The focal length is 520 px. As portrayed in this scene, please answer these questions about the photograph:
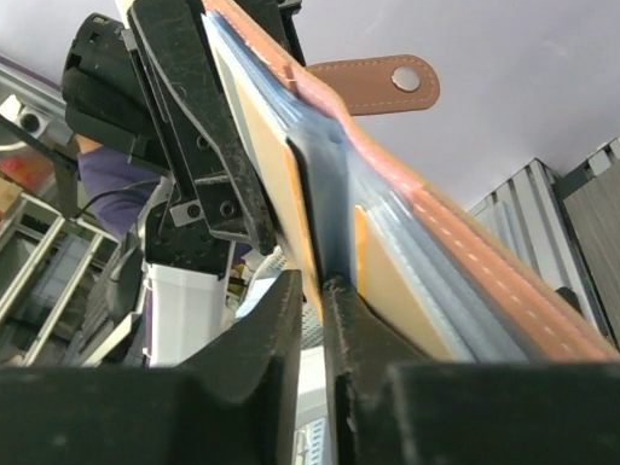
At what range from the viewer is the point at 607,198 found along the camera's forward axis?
54.6 centimetres

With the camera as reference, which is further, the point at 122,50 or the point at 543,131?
the point at 543,131

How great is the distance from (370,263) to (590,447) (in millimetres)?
76

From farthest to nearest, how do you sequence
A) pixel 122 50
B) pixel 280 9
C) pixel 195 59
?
pixel 122 50 → pixel 280 9 → pixel 195 59

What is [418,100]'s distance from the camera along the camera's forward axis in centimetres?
16.9

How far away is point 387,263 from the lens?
9.8cm

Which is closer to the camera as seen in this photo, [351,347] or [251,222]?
[351,347]

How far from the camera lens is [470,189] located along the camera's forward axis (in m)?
0.727

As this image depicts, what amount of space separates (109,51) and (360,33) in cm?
37.1

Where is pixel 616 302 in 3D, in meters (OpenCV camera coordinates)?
(0.285, 0.065, 0.478)

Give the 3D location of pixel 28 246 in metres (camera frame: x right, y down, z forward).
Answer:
(-2.143, 0.107, 4.007)

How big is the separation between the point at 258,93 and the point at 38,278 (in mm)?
4295

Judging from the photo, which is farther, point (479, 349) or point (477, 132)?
point (477, 132)

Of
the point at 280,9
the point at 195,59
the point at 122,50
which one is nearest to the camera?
the point at 195,59

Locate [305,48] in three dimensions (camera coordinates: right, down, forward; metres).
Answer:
(-0.005, -0.217, 0.608)

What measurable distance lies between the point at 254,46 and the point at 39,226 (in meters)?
4.504

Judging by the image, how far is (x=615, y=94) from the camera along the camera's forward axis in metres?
0.603

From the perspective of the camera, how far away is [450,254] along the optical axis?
0.087 m

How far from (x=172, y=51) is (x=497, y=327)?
0.163 metres

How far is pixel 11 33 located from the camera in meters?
0.621

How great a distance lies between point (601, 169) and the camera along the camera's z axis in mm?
594

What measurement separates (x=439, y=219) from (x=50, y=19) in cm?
65.5

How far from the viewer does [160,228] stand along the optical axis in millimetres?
347
